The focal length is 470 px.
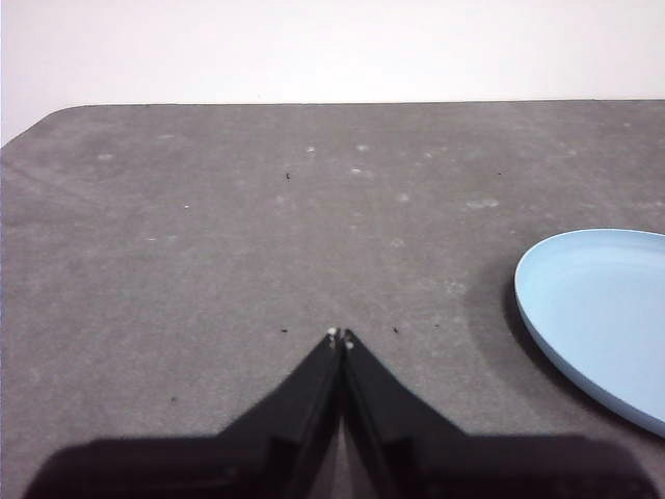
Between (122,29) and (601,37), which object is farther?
(601,37)

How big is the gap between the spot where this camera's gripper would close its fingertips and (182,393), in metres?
0.169

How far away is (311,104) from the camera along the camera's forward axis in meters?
0.745

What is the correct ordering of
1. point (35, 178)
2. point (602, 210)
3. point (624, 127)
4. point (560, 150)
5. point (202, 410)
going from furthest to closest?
point (624, 127)
point (560, 150)
point (35, 178)
point (602, 210)
point (202, 410)

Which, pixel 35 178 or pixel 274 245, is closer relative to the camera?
pixel 274 245

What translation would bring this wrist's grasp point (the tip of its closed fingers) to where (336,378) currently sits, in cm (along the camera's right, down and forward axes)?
(-0.1, 0.3, -2.4)

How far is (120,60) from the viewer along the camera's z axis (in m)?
0.698

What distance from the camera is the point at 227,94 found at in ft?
2.422

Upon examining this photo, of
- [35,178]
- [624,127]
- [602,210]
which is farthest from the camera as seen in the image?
[624,127]

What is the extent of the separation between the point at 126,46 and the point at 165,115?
11.9cm

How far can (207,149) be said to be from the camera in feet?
1.894

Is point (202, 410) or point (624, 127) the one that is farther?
point (624, 127)

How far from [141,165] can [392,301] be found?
1.143ft

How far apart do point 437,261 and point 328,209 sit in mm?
124

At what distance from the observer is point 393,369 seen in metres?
0.284

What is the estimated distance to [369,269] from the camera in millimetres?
370

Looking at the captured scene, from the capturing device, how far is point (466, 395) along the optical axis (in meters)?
0.269

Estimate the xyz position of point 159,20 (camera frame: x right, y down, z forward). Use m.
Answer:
(-0.257, -0.328, 0.675)

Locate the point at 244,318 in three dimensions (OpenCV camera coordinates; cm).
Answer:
(-6.5, 4.6, 31.9)

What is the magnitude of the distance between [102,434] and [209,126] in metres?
0.488

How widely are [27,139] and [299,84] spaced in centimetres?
38.0

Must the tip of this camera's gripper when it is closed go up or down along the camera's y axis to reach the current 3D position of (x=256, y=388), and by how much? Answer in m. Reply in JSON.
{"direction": "down", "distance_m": 0.052}

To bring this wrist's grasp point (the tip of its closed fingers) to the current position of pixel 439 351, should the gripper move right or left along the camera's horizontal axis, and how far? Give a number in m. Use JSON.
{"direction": "right", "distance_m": 0.062}

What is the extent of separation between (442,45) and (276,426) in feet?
2.468

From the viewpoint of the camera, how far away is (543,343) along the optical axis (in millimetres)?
278

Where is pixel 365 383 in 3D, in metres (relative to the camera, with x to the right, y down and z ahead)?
(0.005, 0.028, 0.098)

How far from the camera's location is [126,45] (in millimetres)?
688
